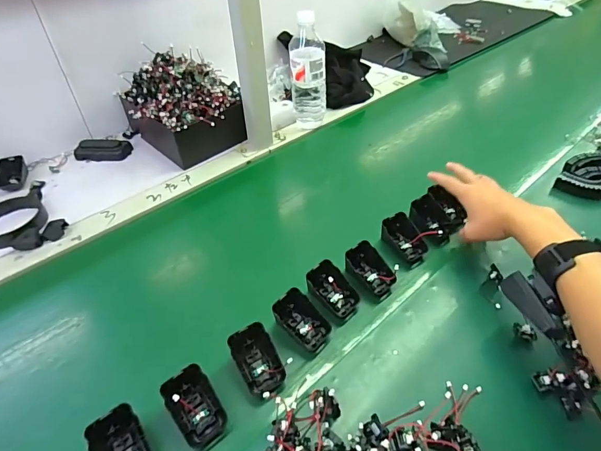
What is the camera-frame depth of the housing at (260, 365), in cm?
43.4
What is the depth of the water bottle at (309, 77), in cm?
78.1
